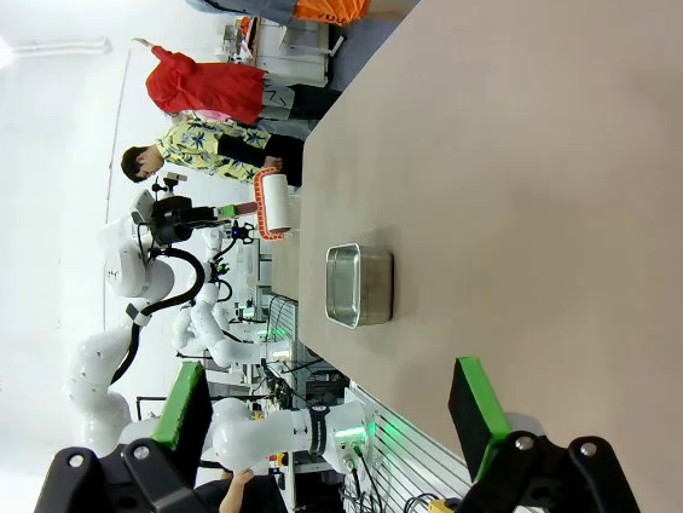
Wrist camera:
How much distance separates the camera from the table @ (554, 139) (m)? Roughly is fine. 0.33 metres.
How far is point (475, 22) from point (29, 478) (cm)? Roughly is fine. 609 centimetres.
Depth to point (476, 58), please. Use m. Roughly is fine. 0.44 metres.
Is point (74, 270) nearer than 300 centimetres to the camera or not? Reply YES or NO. NO.
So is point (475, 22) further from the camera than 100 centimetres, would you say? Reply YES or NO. NO.
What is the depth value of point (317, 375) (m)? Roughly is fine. 2.33 metres.
